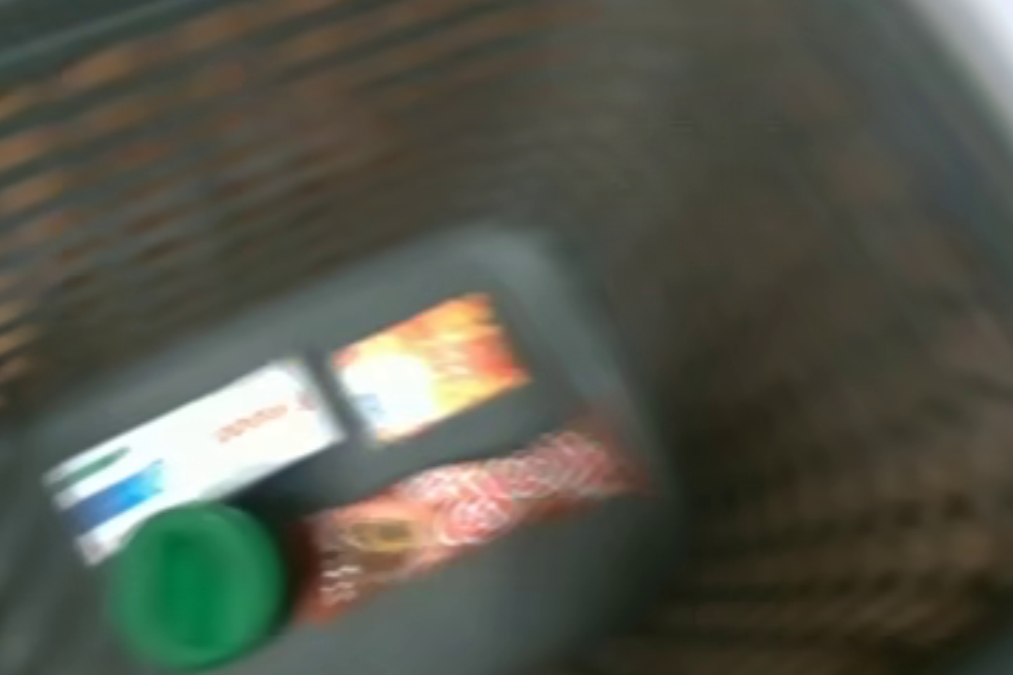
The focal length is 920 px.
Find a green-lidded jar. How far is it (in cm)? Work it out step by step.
Location: (192, 572)
Edges: (108, 586), (285, 586)
Span in pixels = 285 - 108 = 177 px
True span ~ 7.2 cm
Depth = focal length * true span / span in pixels = 920 * 7.2 / 177 = 37.4 cm
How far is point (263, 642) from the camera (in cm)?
43.8
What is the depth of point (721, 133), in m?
0.36
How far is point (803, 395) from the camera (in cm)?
37.6
